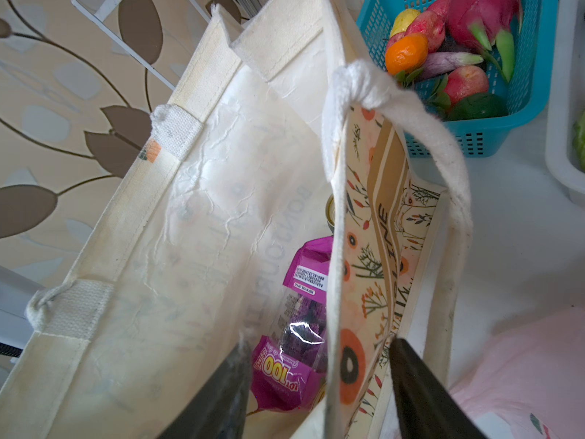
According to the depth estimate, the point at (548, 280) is 8.8 in from the camera.
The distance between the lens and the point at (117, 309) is 8.4 in.
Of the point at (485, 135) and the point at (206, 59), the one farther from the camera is the point at (485, 135).
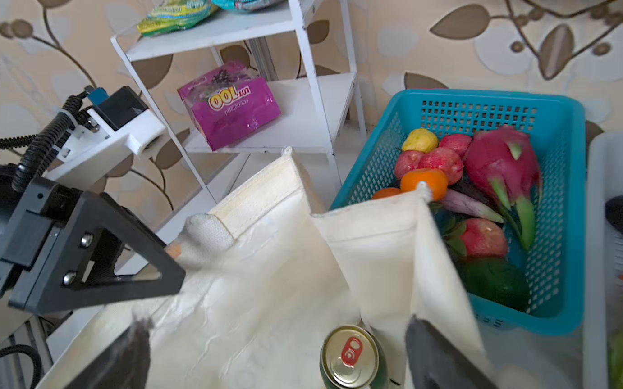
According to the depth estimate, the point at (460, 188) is 19.3 in from the camera.
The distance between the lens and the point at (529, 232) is 17.0 in.
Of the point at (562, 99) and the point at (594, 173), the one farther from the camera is the point at (562, 99).
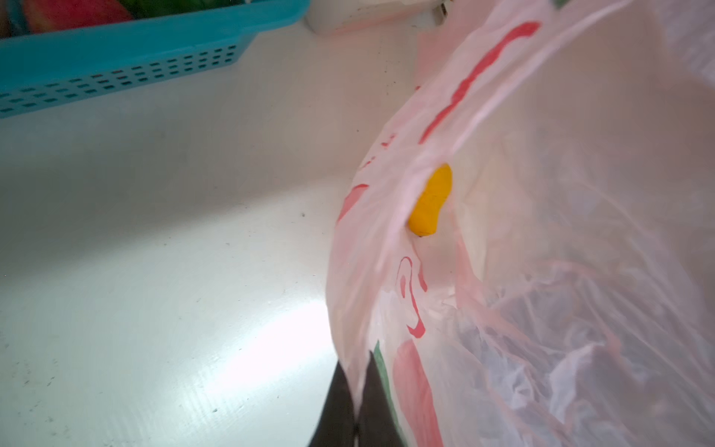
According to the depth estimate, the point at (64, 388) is 6.9 in from the camera.
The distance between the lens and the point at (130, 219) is 7.6 in.
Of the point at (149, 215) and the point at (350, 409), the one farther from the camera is the point at (149, 215).
